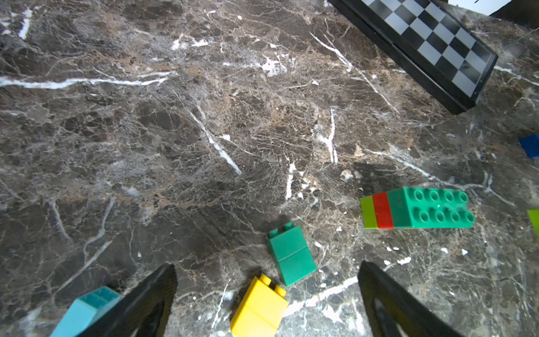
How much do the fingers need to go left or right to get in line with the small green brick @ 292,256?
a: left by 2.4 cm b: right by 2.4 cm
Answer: b
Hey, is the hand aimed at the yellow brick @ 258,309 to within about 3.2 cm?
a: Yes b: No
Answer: b
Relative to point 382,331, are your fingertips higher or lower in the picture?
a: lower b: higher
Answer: b
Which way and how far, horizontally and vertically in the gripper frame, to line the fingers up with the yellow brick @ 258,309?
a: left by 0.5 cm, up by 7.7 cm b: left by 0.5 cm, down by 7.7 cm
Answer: b
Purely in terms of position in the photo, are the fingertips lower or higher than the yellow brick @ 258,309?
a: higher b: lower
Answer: a
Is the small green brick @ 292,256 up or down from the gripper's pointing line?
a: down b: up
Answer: a
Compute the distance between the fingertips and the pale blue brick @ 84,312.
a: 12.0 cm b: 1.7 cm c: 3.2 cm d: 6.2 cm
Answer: a
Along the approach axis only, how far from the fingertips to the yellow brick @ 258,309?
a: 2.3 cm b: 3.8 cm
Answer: a
